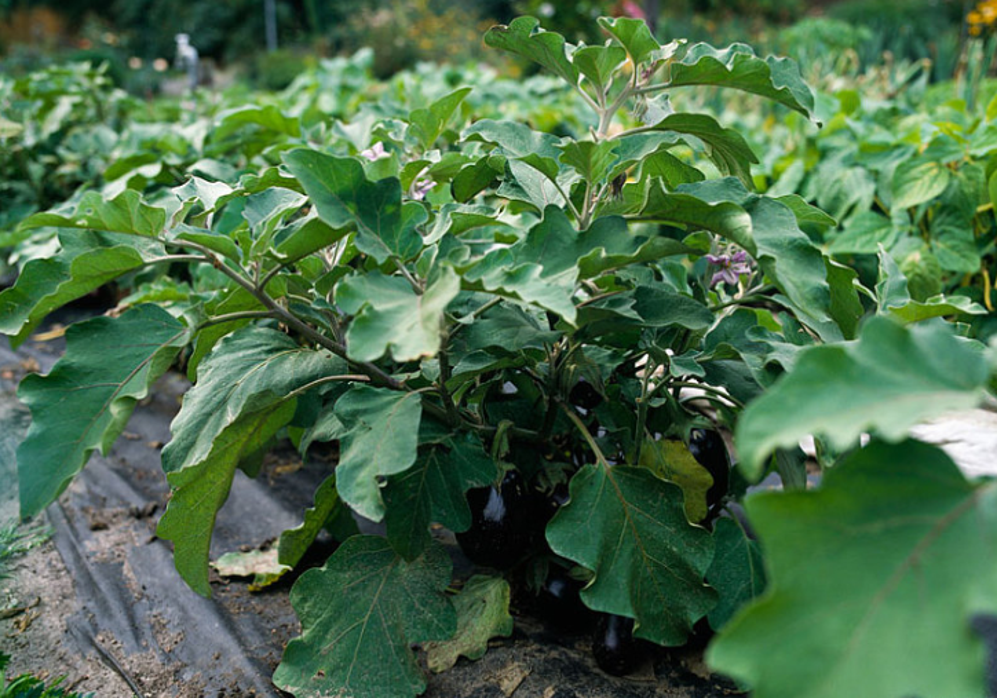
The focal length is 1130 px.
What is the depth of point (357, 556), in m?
1.066
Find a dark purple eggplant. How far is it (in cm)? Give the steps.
Location: (503, 523)
Edges: (481, 565), (525, 482)
Apparent size = √((525 − 481)² + (565 − 482)²) = 94 px
Physical size ≈ 9.4 cm
Depth = focal length × physical size ÷ apparent size = 1130 × 9.4 ÷ 94 = 113.0 cm
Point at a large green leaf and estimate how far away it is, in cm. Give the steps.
Location: (230, 431)
Edges: (175, 561), (280, 332)
Apparent size = √((280 − 175)² + (561 − 332)²) = 252 px
Physical size ≈ 22.7 cm
Depth = focal length × physical size ÷ apparent size = 1130 × 22.7 ÷ 252 = 101.8 cm
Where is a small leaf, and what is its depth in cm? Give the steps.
Location: (864, 390)
Edges: (737, 431), (979, 351)
Apparent size = √((979 − 737)² + (431 − 351)²) = 255 px
Physical size ≈ 15.7 cm
Depth = focal length × physical size ÷ apparent size = 1130 × 15.7 ÷ 255 = 69.6 cm
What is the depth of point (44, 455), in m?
0.909
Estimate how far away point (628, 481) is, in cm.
100.6
